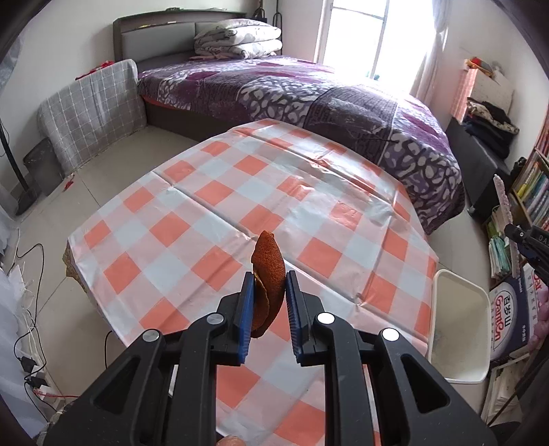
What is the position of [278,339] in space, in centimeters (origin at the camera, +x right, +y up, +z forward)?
(0.9, -13.8, 23.5)

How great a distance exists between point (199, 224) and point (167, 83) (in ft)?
3.193

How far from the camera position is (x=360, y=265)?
31.3 centimetres

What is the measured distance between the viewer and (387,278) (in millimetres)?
300

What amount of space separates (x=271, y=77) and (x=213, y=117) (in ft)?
0.982

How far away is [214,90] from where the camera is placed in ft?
2.322

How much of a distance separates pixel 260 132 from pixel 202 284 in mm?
429

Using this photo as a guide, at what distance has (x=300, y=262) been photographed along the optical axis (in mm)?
308

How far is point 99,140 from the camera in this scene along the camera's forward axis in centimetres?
87.9

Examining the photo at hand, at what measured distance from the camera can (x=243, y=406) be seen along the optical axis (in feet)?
0.579

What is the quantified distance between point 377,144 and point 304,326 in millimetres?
607

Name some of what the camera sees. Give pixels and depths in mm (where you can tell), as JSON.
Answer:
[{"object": "grey checked cushion", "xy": [93, 113]}, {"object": "checkered table", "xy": [213, 192], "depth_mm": 384}, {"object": "purple blanket", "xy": [326, 100], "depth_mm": 581}]

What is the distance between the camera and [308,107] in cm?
58.1

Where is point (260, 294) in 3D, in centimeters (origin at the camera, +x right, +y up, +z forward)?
(-0.5, -3.6, 10.9)

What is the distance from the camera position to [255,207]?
0.370m

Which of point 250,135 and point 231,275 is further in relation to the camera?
point 250,135

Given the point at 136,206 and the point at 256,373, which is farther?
the point at 136,206

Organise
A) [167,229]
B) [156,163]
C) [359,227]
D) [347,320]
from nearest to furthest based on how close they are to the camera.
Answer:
[347,320], [167,229], [359,227], [156,163]
